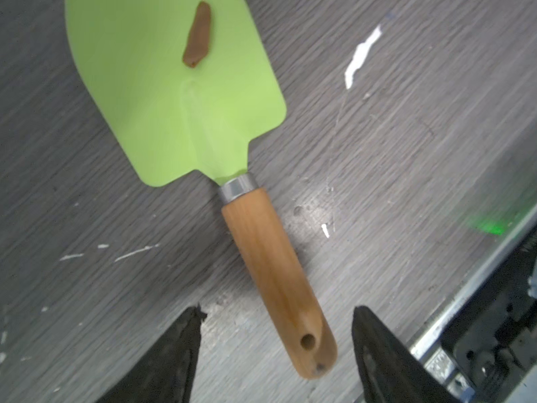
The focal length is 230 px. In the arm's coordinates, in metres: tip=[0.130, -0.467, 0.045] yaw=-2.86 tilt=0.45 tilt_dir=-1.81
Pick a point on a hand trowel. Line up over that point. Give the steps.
Hand trowel: pixel (265, 251)
Where the gripper would land: (273, 321)
Offset right in the image ≈ -0.003 m
Offset up in the image ≈ 0.029 m
Image right, in the arm's axes = (cos(yaw), sin(yaw)) = (cos(-2.86), sin(-2.86)) = (-0.961, -0.278)
Image up, in the arm's axes = (-sin(yaw), cos(yaw)) = (0.278, -0.961)
Move = offset right × image right + offset up × image up = -0.003 × (-0.961, -0.278) + 0.029 × (0.278, -0.961) = (0.011, -0.027) m
Goal = tip + move = (0.130, -0.467) + (0.011, -0.027) = (0.141, -0.494) m
Length of the move = √(0.011² + (-0.027)²) = 0.029 m
Already lined up (within 0.02 m)? 0.029 ≥ 0.02, so no
